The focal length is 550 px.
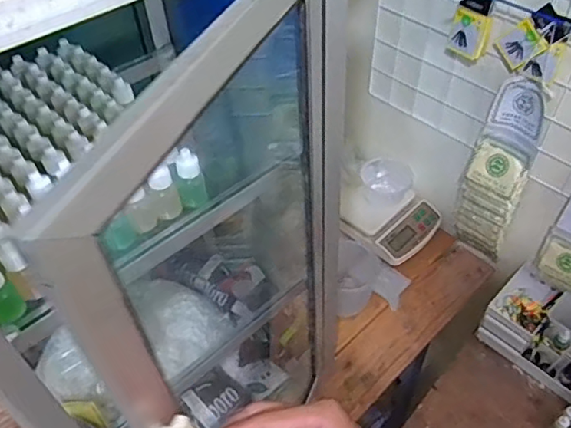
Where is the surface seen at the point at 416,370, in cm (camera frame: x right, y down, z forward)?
(28.3, 33.6, 115.5)

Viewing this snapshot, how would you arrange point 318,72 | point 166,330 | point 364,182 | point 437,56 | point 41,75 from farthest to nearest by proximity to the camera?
1. point 364,182
2. point 437,56
3. point 166,330
4. point 41,75
5. point 318,72

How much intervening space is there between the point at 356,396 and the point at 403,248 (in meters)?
0.285

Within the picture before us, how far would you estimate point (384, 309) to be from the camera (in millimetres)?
934

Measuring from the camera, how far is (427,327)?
92.3 cm

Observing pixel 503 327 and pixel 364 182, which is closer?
pixel 503 327

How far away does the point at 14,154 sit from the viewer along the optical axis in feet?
1.533

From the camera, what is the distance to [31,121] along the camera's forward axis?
504mm

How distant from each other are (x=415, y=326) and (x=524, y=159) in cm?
32.6

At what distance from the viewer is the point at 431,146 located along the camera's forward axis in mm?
979

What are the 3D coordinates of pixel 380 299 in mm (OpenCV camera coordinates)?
(166, 149, 940)

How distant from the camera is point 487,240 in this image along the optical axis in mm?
976

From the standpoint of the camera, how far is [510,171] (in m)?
0.857

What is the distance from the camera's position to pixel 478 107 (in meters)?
0.859

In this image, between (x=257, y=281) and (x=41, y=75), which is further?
(x=257, y=281)

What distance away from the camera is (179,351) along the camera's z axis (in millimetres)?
746

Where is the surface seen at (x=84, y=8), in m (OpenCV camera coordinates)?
(-0.101, -0.105, 0.300)

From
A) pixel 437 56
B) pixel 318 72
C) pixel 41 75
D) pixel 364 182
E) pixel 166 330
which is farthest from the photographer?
pixel 364 182

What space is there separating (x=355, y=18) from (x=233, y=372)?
0.603 m

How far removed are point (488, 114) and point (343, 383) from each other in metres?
0.480

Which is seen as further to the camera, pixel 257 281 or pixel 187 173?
pixel 257 281

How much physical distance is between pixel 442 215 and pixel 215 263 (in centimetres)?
46.7

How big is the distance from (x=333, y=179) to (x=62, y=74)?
0.900 feet
